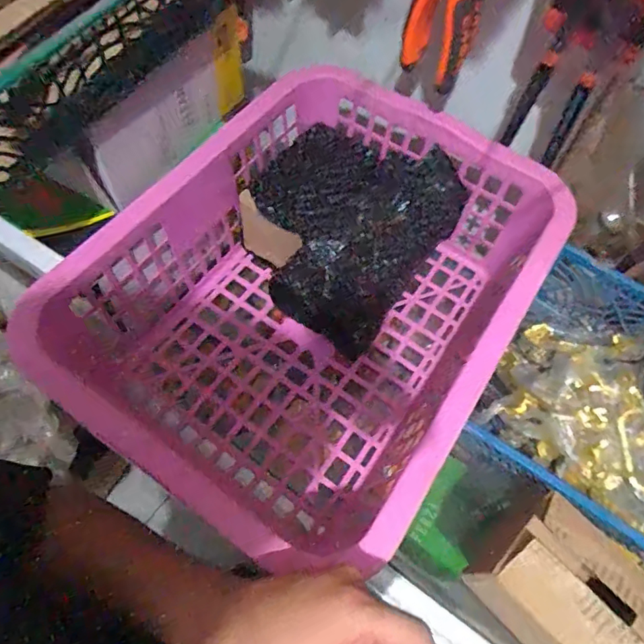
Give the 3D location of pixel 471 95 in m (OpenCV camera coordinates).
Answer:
(0.156, -0.235, 0.514)

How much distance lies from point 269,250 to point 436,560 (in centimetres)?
39.5

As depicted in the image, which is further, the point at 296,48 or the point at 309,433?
the point at 296,48

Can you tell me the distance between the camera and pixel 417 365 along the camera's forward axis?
1.669ft

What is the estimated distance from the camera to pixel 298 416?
478 mm

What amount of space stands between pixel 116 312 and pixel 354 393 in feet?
0.771

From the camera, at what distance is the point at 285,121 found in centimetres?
51.4

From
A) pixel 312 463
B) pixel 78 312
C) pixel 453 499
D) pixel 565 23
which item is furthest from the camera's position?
pixel 453 499

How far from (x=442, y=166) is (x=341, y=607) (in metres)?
0.397

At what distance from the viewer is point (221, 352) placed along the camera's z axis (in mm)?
502

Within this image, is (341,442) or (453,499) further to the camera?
(453,499)

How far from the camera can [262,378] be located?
1.613 feet

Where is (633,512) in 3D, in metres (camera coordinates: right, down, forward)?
(0.264, 0.161, 0.422)

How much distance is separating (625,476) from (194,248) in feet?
1.451

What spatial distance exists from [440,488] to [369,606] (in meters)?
0.380

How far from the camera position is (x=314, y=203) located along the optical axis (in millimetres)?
491

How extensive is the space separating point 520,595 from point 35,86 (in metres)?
0.449

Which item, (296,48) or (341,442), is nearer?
(341,442)

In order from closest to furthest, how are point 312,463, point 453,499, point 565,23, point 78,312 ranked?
point 565,23, point 78,312, point 312,463, point 453,499

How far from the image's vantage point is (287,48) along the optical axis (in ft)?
2.040

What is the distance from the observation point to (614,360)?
0.483 m

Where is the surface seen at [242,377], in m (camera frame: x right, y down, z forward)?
(-0.078, 0.055, 0.490)

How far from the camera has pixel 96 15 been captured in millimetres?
299
